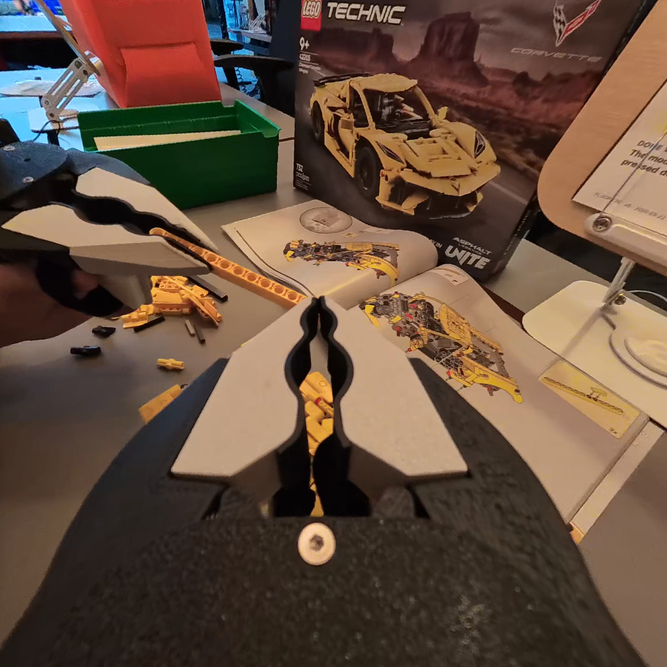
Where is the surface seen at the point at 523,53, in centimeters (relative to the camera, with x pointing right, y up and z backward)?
(17.1, 25.3, -28.5)

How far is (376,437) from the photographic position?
7.2 centimetres

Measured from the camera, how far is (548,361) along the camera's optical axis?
0.327m

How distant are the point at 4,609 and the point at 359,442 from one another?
262 millimetres

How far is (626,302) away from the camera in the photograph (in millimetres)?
393

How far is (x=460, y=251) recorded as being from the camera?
1.343ft

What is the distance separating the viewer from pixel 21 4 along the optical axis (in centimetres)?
283.4

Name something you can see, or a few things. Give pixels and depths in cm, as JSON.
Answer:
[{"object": "tabletop", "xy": [55, 421], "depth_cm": 24.9}]

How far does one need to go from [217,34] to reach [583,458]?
5.233 meters

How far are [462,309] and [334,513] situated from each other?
248 mm

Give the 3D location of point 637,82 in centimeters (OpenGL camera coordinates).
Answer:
(22.9, 19.0, -24.1)

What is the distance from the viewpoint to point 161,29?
735mm

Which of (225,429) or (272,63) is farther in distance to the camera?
(272,63)

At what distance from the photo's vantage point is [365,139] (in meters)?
0.427

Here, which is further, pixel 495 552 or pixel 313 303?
pixel 313 303

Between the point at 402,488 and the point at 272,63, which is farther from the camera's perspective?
the point at 272,63

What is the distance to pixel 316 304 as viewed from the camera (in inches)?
5.01

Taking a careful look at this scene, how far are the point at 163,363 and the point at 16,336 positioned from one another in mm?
104
